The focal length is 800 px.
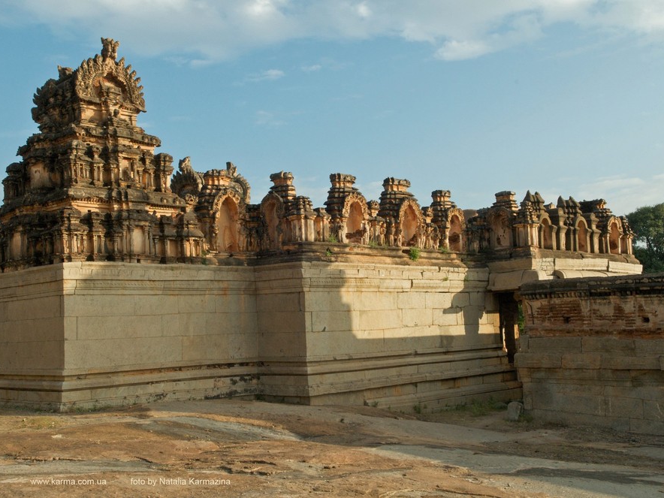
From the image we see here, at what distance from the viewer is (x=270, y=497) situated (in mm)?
8662

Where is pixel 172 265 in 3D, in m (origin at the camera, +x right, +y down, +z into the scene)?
(-3.29, 0.34, 16.39)

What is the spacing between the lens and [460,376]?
20.8m

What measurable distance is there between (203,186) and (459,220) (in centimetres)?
759

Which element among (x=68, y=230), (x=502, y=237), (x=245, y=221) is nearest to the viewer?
(x=68, y=230)

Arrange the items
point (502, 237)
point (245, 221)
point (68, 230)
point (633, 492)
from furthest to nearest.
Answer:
point (502, 237), point (245, 221), point (68, 230), point (633, 492)

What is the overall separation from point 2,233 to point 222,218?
4.84m

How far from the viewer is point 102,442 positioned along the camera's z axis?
11199mm

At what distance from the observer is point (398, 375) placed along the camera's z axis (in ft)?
62.7

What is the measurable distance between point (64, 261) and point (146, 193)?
2.58m

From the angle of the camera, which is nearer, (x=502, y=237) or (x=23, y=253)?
(x=23, y=253)

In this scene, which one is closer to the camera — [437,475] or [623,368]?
[437,475]

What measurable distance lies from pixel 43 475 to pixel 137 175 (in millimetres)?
9394

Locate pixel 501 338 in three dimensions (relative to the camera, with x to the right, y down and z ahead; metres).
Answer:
(4.73, 2.50, 22.34)

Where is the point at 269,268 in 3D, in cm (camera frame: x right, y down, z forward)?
(-140, 44, 1775)

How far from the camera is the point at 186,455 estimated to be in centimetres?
1077

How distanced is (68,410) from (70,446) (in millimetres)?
3863

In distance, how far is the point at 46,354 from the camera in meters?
15.2

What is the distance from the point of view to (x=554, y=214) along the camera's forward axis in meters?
23.0

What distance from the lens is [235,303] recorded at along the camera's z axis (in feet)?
57.8

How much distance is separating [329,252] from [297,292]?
58.4 inches

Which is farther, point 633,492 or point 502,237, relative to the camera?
point 502,237

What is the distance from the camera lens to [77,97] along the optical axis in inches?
677
